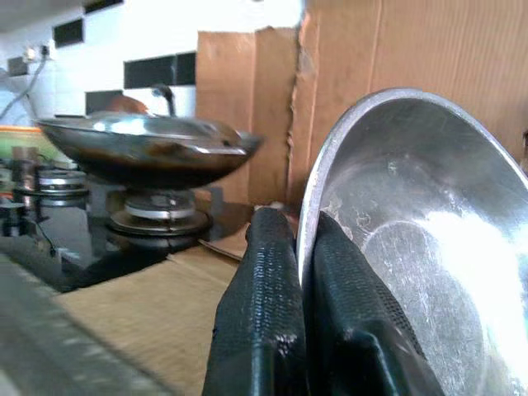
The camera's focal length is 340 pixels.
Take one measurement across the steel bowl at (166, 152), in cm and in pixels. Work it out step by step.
Real span: about 26.3 cm
Edges: (53, 143), (246, 160)
Span in pixels = sqrt((246 - 53)^2 + (160 - 143)^2) = 194 px
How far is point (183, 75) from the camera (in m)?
0.939
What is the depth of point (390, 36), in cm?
58.1
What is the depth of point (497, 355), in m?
0.146
